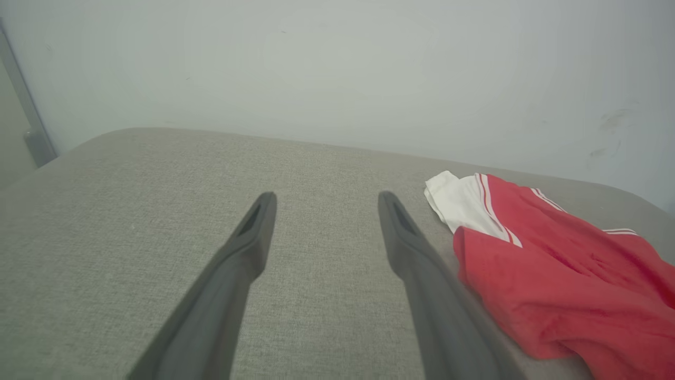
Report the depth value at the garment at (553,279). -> ~198mm
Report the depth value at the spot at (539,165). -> ~690mm
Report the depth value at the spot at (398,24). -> ~516mm
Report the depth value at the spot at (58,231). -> ~229mm
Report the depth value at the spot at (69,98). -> ~585mm
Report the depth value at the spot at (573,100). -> ~597mm
